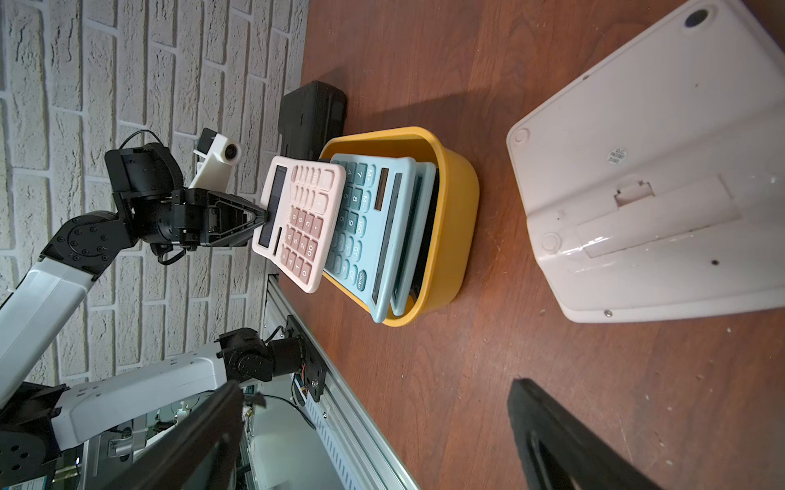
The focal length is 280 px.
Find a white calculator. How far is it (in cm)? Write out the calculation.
Position in the image: (303, 186)
Edges: (284, 272), (309, 161)
Size in the image = √((309 - 284)² + (272 - 161)²) = 114 px
Actual size ≈ 11.5 cm
Distance = focal length · actual size / size in the image = 280 · 11.5 / 114 = 28.2 cm
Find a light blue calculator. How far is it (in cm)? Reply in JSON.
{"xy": [364, 256], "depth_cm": 24.1}
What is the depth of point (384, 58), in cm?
38.1
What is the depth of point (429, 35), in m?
0.312
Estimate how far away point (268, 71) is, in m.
0.690
